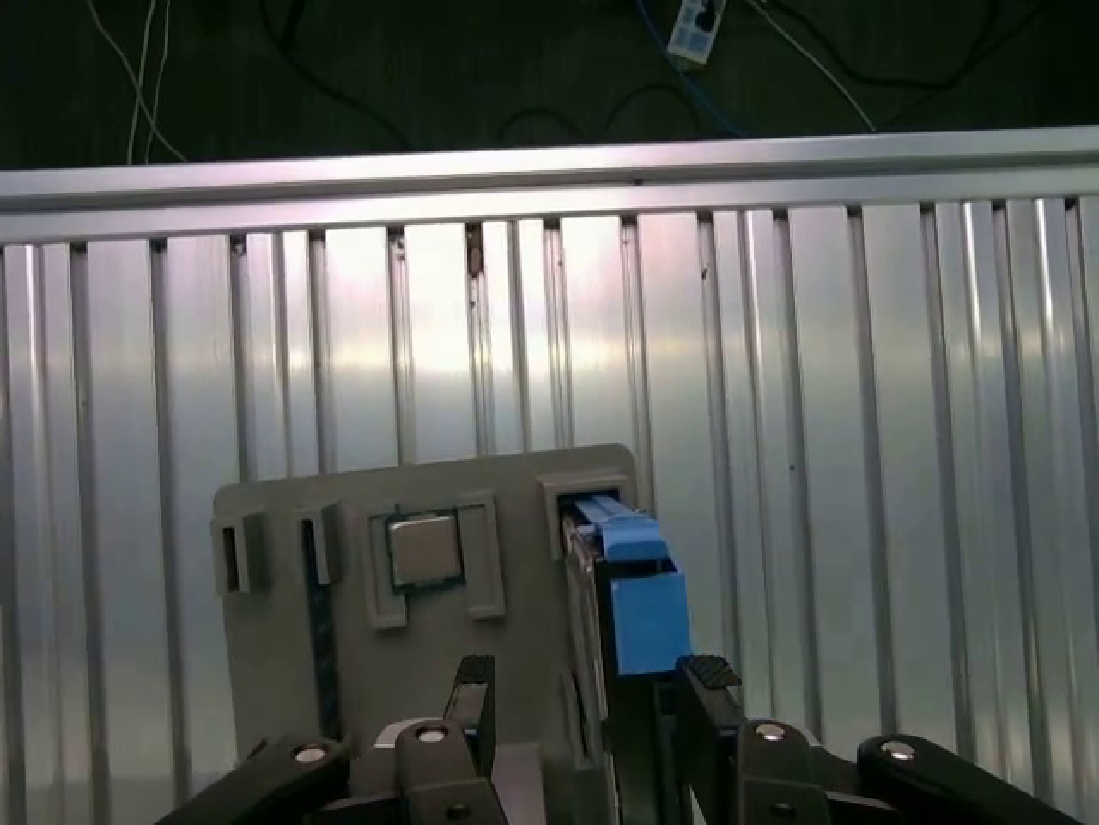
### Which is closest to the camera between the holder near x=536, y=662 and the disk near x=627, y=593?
The closer one is the disk.

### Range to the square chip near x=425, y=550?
About 324 millimeters.

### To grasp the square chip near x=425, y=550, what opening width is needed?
Something like 31 millimeters.

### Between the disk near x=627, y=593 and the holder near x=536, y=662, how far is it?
My estimate is 168 millimeters.

